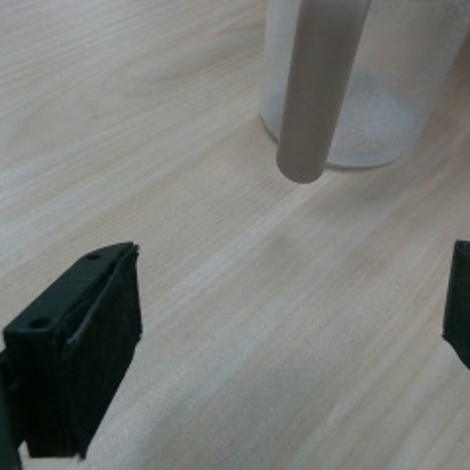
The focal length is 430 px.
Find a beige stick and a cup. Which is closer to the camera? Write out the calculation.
Beige stick: pixel (316, 89), depth ≈ 12.5 cm
Cup: pixel (369, 89), depth ≈ 15.7 cm
Compare the depths: 12.5 < 15.7
Closer: beige stick
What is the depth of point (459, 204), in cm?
18.4
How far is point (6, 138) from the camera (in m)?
0.189
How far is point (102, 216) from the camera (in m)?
0.166
